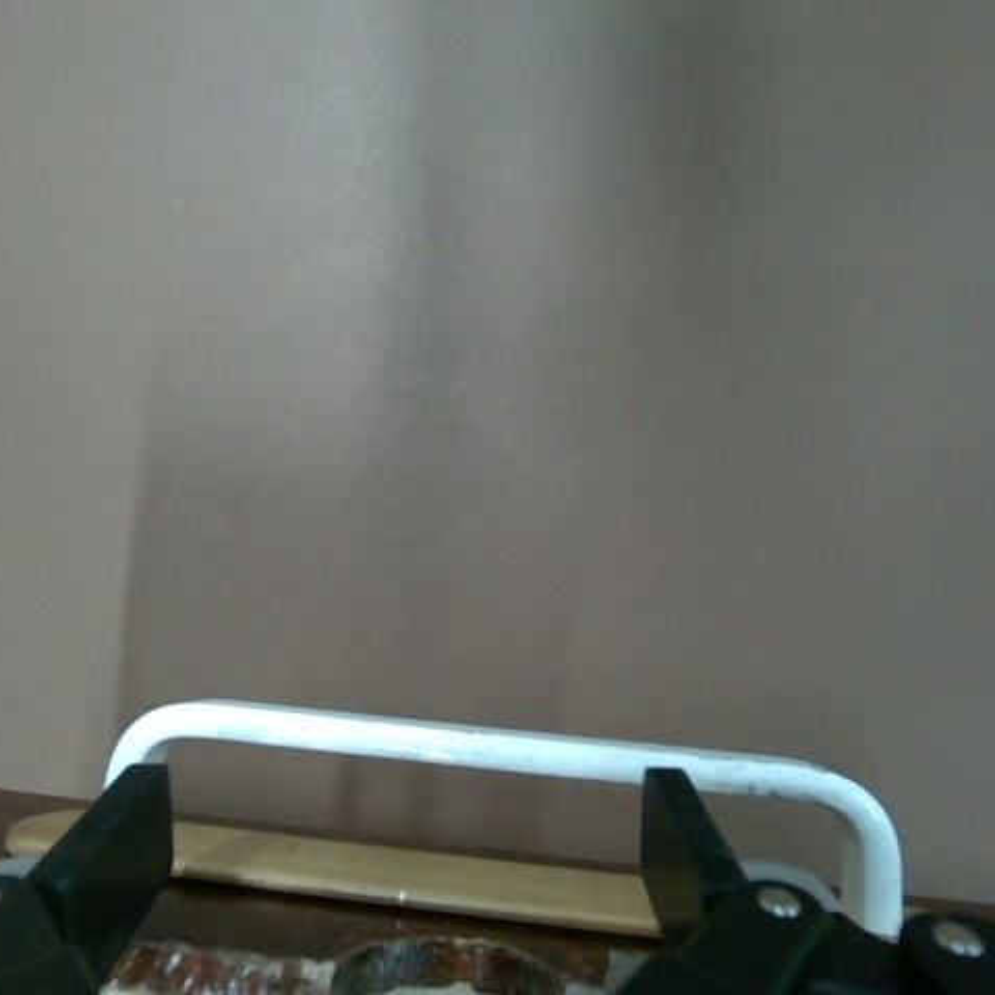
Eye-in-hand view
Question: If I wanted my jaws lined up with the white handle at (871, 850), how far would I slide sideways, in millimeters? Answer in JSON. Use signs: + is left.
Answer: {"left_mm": -103}

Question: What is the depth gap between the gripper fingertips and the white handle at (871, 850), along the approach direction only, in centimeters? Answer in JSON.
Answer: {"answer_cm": 1.2}

